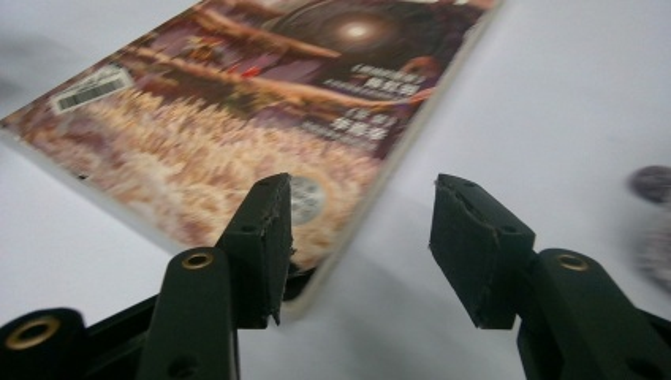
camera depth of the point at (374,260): 0.13 m
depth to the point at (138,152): 0.16 m
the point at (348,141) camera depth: 0.16 m
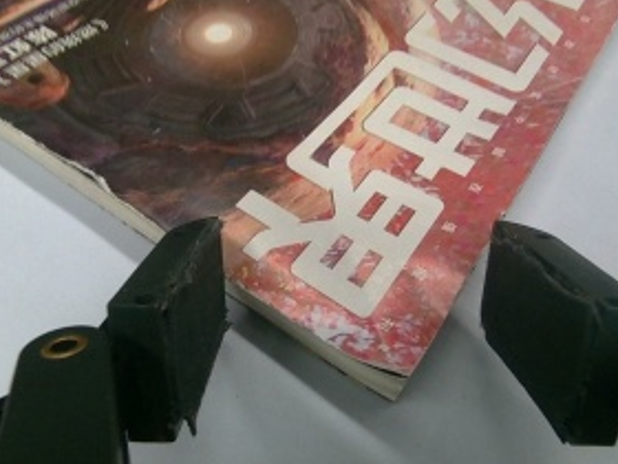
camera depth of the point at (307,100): 0.13 m
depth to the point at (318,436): 0.10 m
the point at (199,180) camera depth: 0.11 m
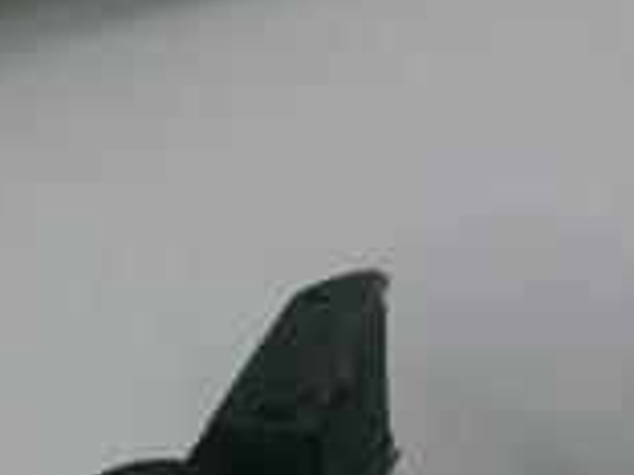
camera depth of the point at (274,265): 0.17 m
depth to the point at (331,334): 0.09 m
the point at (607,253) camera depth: 0.15 m
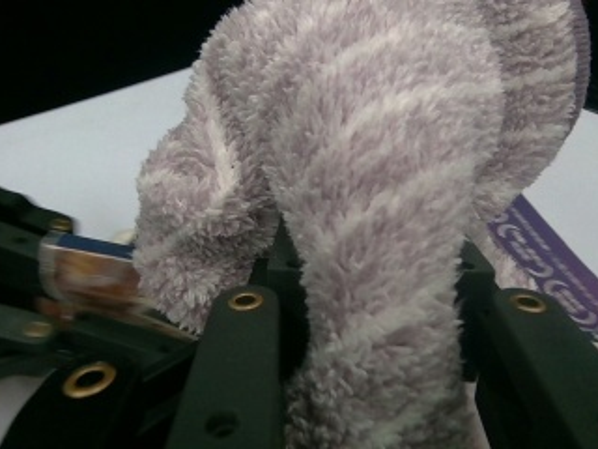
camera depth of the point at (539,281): 0.21 m
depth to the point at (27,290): 0.15 m
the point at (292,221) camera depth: 0.08 m
